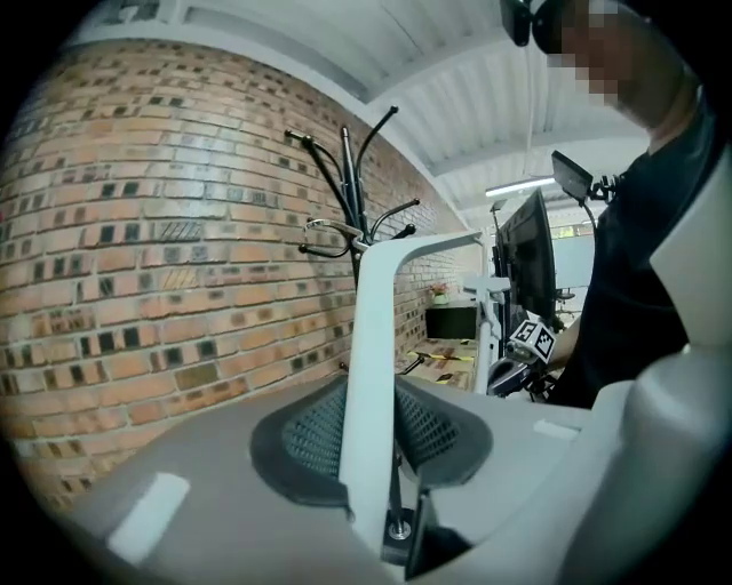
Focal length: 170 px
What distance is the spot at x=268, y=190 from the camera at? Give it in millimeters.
It's roughly 488 millimeters from the lens.
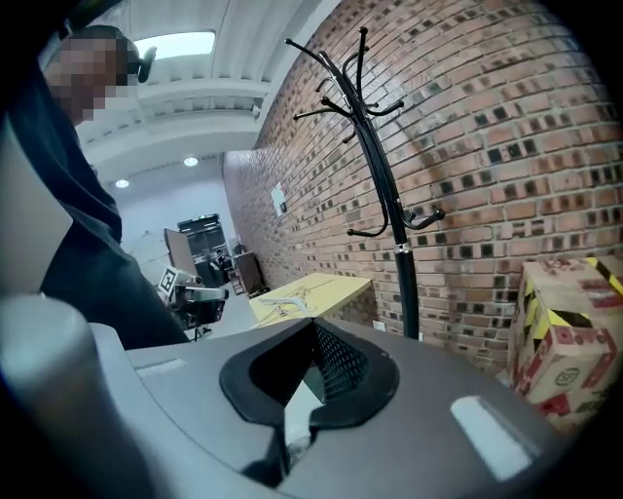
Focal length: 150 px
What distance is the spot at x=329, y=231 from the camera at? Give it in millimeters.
It's roughly 1009 millimeters from the lens.
